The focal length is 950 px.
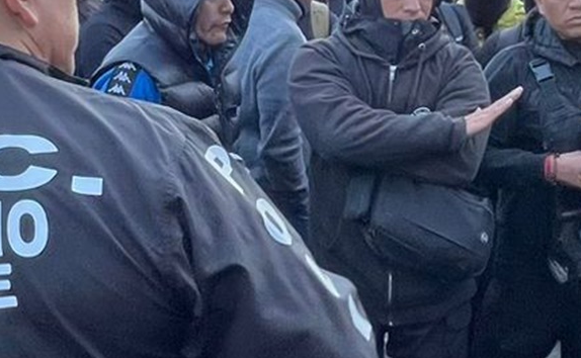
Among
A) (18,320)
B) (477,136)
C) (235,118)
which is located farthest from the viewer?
(235,118)

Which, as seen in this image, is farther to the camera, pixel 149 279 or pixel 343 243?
pixel 343 243

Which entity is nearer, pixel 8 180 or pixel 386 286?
pixel 8 180

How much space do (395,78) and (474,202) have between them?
0.48 metres

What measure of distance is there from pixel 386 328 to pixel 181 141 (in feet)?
6.54

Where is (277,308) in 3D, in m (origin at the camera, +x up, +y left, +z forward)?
(-0.17, 0.02, 1.25)

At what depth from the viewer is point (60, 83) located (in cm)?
129

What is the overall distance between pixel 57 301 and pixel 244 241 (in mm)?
251

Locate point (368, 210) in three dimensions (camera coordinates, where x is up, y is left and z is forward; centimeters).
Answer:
(-10, -25, 302)

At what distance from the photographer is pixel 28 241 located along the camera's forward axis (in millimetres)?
1193

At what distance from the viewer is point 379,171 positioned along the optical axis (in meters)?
3.06

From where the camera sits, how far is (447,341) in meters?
3.17

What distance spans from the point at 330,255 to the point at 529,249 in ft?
2.22

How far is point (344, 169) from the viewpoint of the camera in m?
3.16

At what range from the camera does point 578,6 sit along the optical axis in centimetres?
313

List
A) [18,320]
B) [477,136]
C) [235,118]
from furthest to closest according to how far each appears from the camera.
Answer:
1. [235,118]
2. [477,136]
3. [18,320]

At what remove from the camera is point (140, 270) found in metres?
1.21

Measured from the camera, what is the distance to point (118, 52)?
2826 mm

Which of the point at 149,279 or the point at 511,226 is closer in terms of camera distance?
the point at 149,279

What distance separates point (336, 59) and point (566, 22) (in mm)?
768

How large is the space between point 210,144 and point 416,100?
1846 mm

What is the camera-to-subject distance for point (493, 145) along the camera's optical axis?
129 inches

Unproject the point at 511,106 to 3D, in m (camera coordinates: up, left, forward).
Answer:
(0.24, -0.73, 3.15)
